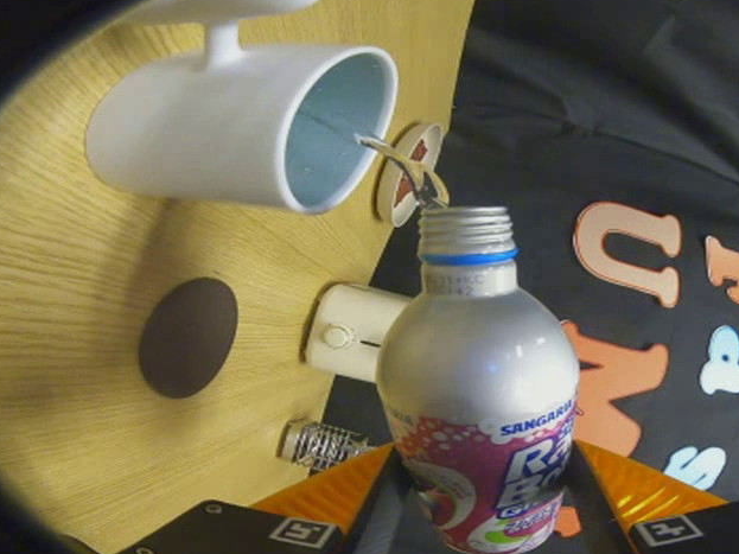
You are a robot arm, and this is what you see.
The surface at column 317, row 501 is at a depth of 9.6 centimeters.
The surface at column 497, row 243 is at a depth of 9.9 centimeters.
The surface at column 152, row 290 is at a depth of 16.5 centimeters.
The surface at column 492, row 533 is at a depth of 10.7 centimeters.
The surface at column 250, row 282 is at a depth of 26.3 centimeters.
